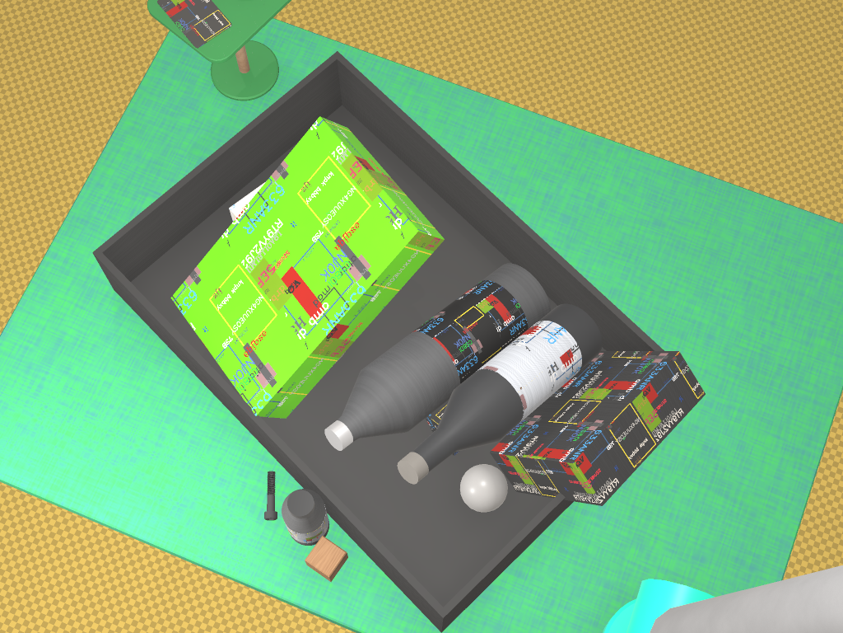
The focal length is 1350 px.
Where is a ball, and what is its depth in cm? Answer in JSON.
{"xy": [483, 488], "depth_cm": 157.6}
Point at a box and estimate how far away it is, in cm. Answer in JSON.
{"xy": [305, 269], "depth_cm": 152.9}
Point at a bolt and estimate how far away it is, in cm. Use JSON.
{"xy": [271, 498], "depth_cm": 161.8}
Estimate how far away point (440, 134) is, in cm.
180.6
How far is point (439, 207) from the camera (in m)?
1.76
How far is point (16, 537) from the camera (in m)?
2.27
